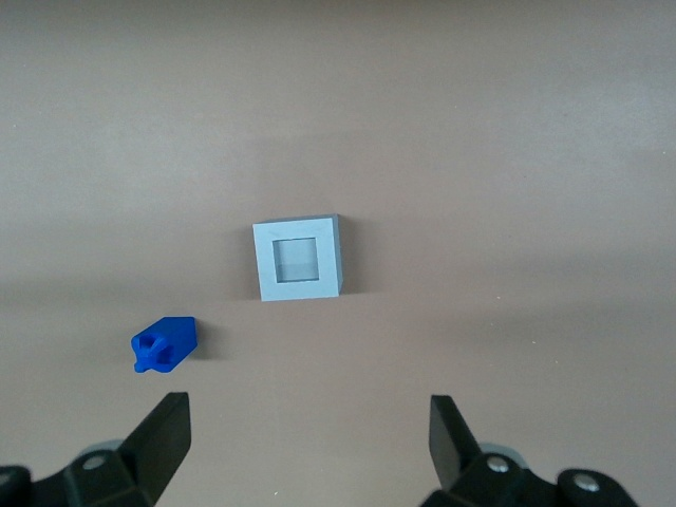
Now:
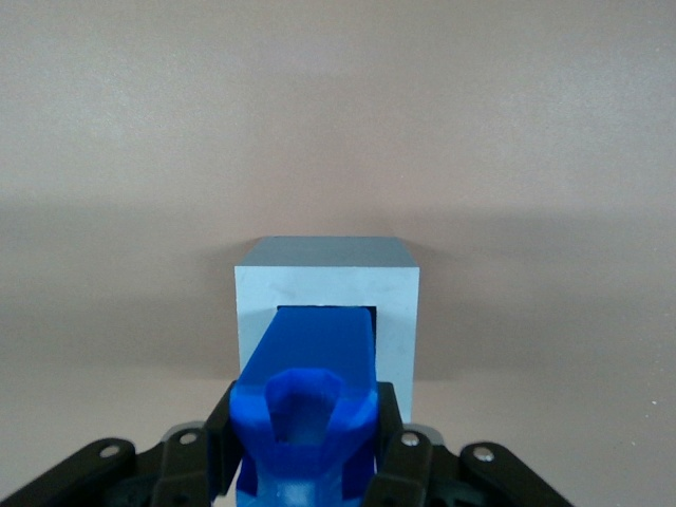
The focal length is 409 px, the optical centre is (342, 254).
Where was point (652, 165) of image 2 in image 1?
[467, 162]
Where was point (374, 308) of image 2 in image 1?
[314, 238]
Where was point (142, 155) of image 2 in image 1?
[208, 184]
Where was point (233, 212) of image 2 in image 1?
[253, 208]
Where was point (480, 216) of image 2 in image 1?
[379, 198]
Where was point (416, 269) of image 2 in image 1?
[330, 218]
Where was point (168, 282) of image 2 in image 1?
[223, 247]
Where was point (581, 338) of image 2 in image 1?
[447, 261]
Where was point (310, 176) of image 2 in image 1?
[289, 186]
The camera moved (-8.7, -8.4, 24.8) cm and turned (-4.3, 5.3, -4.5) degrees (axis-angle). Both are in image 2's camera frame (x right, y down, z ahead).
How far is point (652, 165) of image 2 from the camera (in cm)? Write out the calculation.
In image 1: (467, 162)
Lens distortion: small
With the camera's turn undone = (467, 162) rotated by (4.3, -5.3, 4.5) degrees = (437, 140)
Disparity in x = 437 − 652 = -215 px
Pixels from centre = 437 − 342 = 95 px
Depth = (focal length × move right − pixels from centre × move ahead) ÷ disparity = (409 × (-8.7) − 95 × 24.8) ÷ (-215) = (-3558.3 − 2356) ÷ (-215) = -5914.3 ÷ (-215) = 27.5 cm
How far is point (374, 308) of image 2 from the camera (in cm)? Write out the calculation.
In image 1: (314, 238)
Lens distortion: small
With the camera's turn undone = (314, 238) rotated by (4.3, -5.3, 4.5) degrees = (278, 203)
Disparity in y = 203 − 308 = -105 px
Pixels from centre = 203 − 254 = -51 px
Depth = (focal length × move down − pixels from centre × move ahead) ÷ disparity = (409 × (-8.4) − (-51) × 24.8) ÷ (-105) = (-3435.6 − (-1264.8)) ÷ (-105) = -2170.8 ÷ (-105) = 20.7 cm
